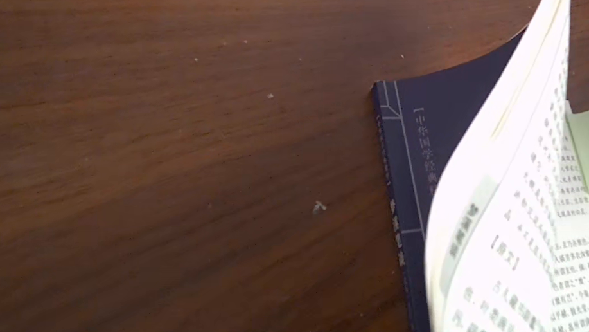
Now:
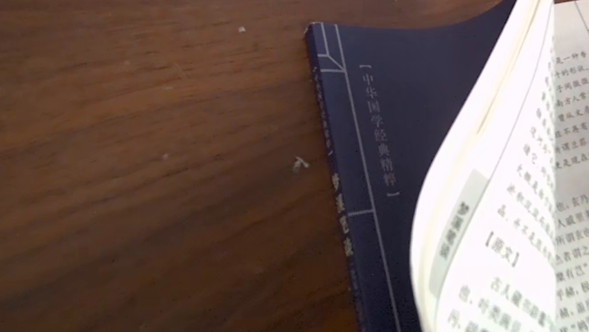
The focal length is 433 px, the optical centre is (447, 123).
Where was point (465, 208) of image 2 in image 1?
moved
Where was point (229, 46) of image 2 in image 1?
[260, 111]
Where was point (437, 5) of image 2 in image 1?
[440, 58]
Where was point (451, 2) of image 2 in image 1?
[454, 54]
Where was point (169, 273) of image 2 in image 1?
[213, 302]
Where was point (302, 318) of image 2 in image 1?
out of view
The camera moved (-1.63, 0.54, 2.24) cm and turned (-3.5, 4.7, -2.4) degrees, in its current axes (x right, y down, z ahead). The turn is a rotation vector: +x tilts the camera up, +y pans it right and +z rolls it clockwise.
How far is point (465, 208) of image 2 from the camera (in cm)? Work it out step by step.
Same point in image 1: it moved, so can't triangulate
Depth ≈ 10.1 cm
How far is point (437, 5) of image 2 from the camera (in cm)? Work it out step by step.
Same point in image 1: (440, 58)
Lens distortion: small, but non-square pixels can throw off triangulation
Depth ≈ 20.9 cm
